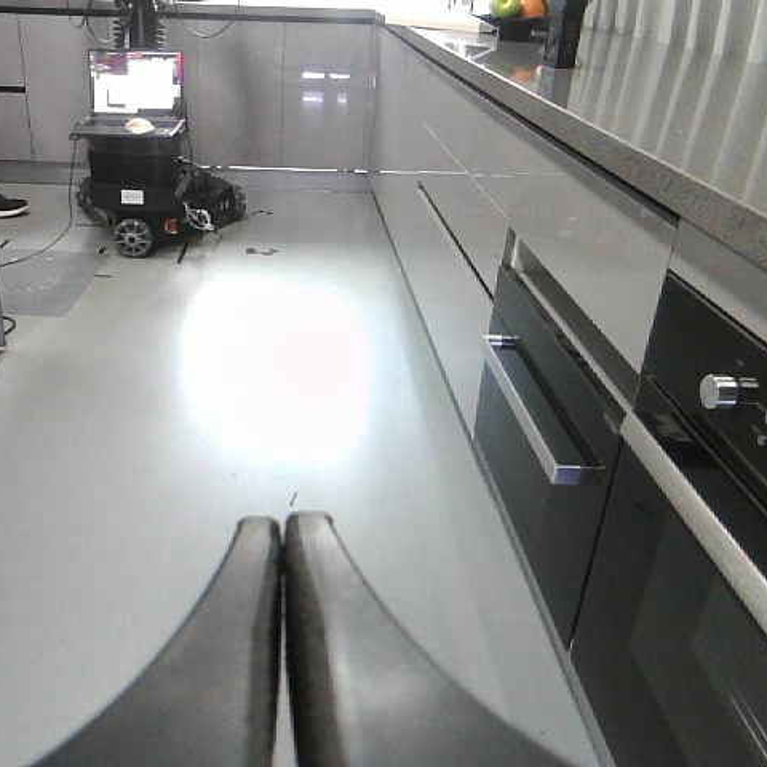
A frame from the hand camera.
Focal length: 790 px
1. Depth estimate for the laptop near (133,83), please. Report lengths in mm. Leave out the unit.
2889
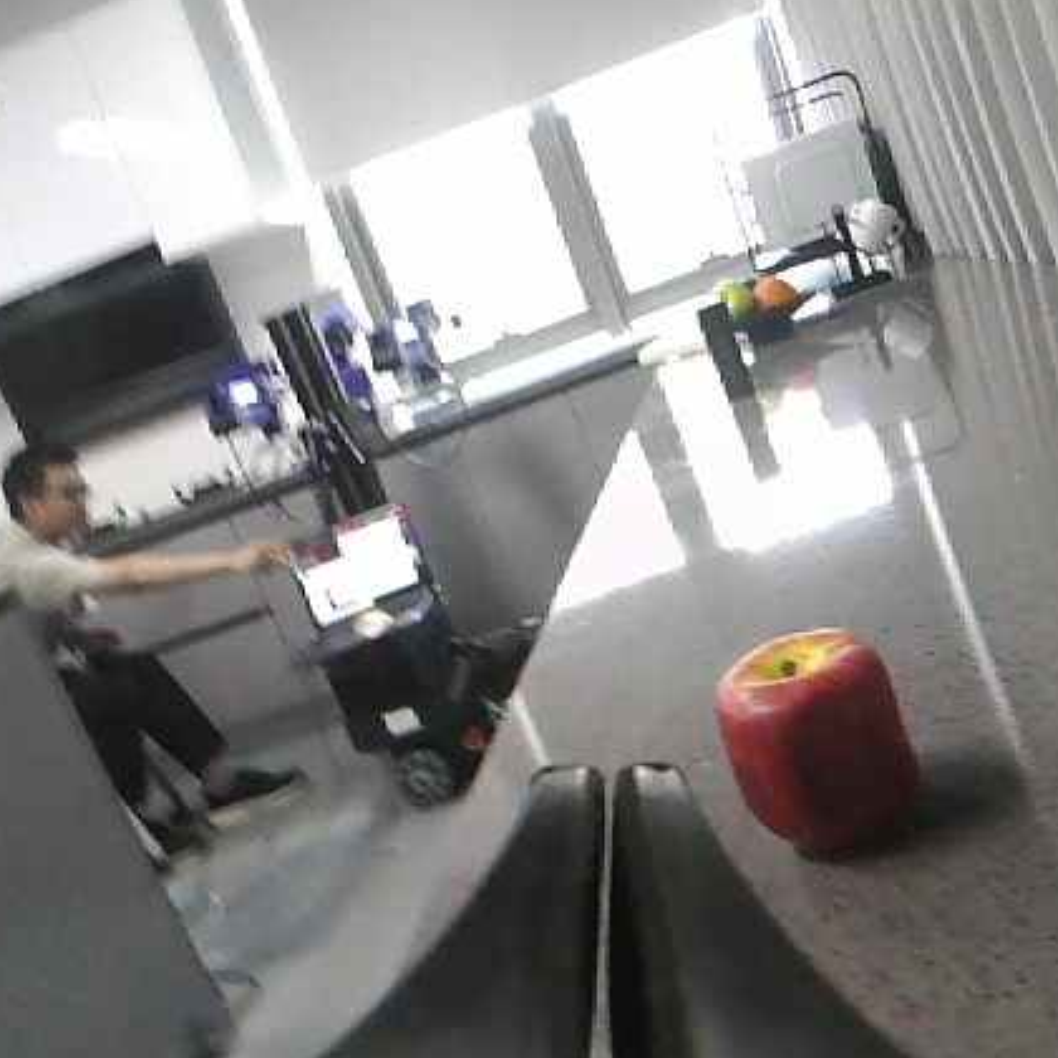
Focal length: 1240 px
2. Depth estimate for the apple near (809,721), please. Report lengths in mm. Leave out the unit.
401
